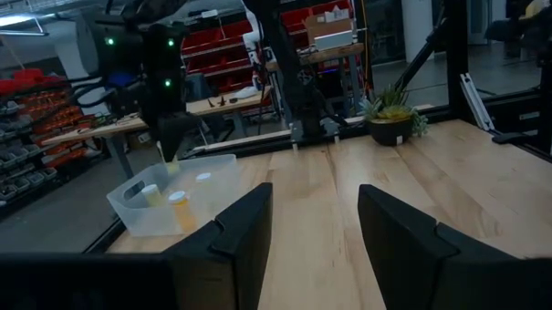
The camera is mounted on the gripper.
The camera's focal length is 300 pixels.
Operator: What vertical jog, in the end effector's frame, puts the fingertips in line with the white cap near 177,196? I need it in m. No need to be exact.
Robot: Down 0.17m
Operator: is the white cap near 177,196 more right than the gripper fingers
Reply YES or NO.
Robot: NO
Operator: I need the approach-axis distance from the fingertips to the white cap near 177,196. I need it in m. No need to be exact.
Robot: Approximately 0.31m
